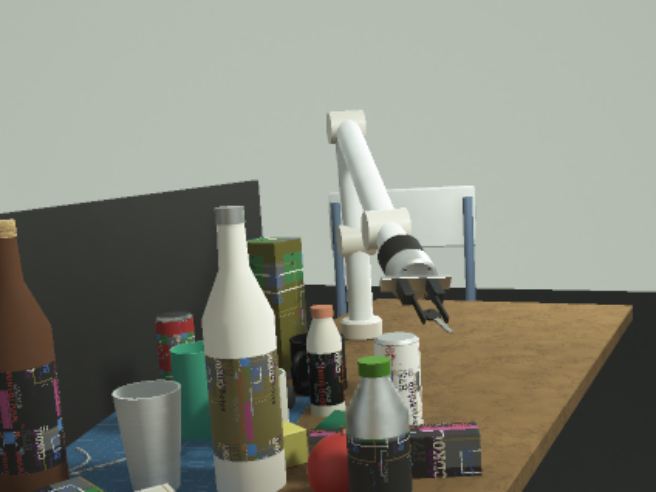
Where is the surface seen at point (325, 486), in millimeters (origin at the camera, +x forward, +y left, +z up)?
(839, 2, -235)

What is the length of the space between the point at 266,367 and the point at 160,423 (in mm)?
128

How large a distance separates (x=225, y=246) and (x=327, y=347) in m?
0.302

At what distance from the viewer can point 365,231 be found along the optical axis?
128.5 centimetres

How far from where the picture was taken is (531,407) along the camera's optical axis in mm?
1136

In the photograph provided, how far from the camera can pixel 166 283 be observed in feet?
5.820

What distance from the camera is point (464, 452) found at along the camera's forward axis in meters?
0.916

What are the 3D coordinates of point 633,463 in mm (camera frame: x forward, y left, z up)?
(2545, -908, -646)

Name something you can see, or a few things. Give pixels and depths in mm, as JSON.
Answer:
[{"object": "bottle", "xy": [325, 362], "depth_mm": 1143}]

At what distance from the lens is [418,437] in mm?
917

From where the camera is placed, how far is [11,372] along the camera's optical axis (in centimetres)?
88.5

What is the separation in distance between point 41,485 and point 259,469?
23.0 cm

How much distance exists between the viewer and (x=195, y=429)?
108.9cm

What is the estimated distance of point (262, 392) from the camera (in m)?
0.892
